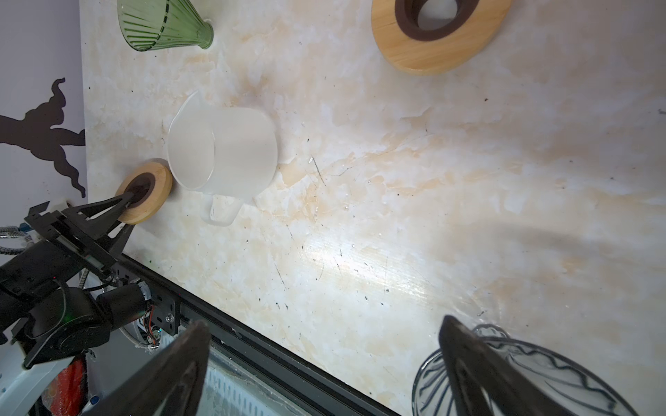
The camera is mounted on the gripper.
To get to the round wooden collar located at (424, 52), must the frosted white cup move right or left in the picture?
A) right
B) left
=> A
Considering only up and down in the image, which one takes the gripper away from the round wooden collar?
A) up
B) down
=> B
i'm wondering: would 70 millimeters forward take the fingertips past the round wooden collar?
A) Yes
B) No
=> B
